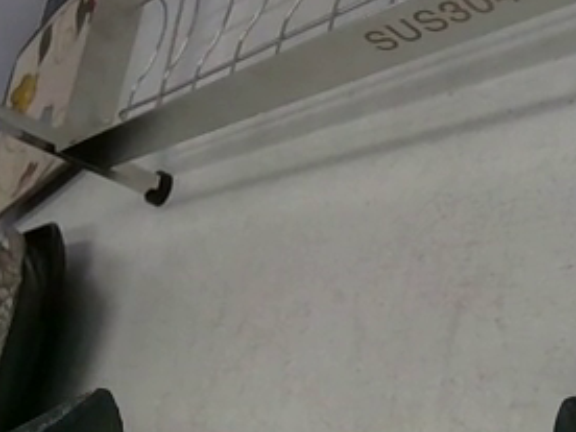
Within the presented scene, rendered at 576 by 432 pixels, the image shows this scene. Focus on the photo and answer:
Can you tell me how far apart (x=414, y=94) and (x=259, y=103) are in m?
0.072

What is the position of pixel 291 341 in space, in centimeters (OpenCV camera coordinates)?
(0.2, 6.0, 39.2)

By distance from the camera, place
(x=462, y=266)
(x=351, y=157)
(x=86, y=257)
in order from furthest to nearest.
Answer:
(x=86, y=257) → (x=351, y=157) → (x=462, y=266)

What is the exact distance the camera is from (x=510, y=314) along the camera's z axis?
0.966ft

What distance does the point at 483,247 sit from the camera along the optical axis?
318 mm

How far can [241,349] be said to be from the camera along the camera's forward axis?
423 mm

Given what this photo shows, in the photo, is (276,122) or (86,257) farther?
(86,257)

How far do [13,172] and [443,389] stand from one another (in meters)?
0.594

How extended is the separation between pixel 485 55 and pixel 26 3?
75.4 cm

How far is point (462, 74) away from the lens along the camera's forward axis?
1.199 ft

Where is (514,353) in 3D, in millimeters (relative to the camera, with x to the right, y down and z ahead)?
(82, 49, 286)

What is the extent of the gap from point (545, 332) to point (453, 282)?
0.052 m

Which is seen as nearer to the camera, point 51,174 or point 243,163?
point 243,163

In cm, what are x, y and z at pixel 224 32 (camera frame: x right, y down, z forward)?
(-4.0, -11.9, 56.4)

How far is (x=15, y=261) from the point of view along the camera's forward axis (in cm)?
59.3

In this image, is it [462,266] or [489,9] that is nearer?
[489,9]

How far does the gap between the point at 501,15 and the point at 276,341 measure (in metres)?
0.195

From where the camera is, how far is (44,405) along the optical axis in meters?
0.593

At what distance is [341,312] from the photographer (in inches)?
14.58

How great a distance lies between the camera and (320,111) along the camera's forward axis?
0.445m

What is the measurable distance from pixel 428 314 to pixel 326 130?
141 millimetres

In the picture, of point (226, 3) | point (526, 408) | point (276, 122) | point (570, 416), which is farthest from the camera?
point (226, 3)

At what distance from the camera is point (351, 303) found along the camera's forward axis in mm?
367
